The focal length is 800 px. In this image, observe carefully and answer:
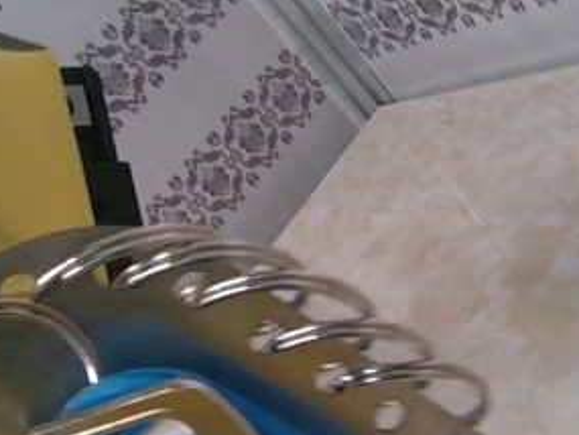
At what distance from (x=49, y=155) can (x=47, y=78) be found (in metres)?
0.011

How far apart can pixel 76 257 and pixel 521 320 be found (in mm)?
393

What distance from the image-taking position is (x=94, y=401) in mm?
85

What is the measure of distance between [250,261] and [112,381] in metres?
0.020

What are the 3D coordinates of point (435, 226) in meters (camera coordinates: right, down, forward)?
(0.109, 0.007, 0.590)

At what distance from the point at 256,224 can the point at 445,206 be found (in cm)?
27.5

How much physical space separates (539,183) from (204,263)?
0.479m

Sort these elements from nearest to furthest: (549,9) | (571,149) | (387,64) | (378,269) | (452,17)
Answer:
(571,149), (378,269), (549,9), (452,17), (387,64)

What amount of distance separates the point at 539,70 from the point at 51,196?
65.2cm

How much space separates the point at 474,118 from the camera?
0.673 metres

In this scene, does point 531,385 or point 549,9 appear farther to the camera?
point 549,9

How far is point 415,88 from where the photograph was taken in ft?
2.778

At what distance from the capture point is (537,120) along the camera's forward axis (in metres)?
0.597

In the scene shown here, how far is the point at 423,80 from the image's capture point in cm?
82.3

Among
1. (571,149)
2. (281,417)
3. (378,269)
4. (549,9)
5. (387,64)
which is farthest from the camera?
(387,64)

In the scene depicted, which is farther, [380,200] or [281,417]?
[380,200]

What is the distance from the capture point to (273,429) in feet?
0.293

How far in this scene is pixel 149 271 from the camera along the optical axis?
0.287 feet

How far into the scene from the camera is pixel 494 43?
0.715 metres

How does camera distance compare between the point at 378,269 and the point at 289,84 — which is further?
the point at 289,84

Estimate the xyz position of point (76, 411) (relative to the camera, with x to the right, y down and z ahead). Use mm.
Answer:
(-22, 21, 85)

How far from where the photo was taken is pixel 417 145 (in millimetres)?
716

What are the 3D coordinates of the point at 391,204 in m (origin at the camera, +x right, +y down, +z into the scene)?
(0.085, -0.010, 0.669)
